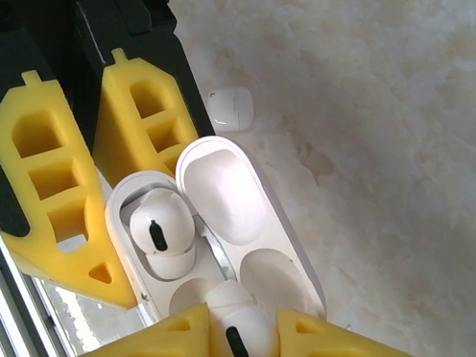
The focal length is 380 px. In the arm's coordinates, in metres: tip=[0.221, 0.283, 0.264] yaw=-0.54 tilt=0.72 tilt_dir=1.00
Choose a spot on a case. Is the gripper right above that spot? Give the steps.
Case: at (226, 201)
Where the gripper would land: (246, 328)
Offset right in the image ≈ -0.006 m
Offset up in the image ≈ 0.031 m
Image right, in the arm's axes = (cos(yaw), sin(yaw)) = (cos(-0.54), sin(-0.54)) = (0.858, -0.514)
Image up, in the arm's axes = (-sin(yaw), cos(yaw)) = (0.514, 0.858)
Move = offset right × image right + offset up × image up = -0.006 × (0.858, -0.514) + 0.031 × (0.514, 0.858) = (0.011, 0.030) m
New position = tip + move = (0.221, 0.283) + (0.011, 0.030) = (0.232, 0.313) m
Distance to move = √(0.011² + 0.030²) = 0.032 m
Lined up (within 0.02 m)? 0.032 ≥ 0.02, so no
